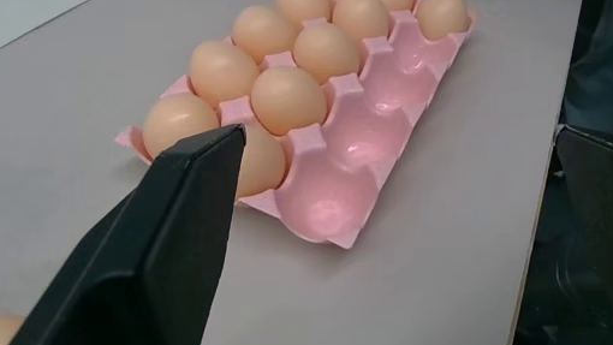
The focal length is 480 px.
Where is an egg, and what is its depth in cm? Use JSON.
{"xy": [180, 116], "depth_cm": 23.7}
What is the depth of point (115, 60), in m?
0.320
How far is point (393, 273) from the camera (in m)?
0.216
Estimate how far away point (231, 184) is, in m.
0.095
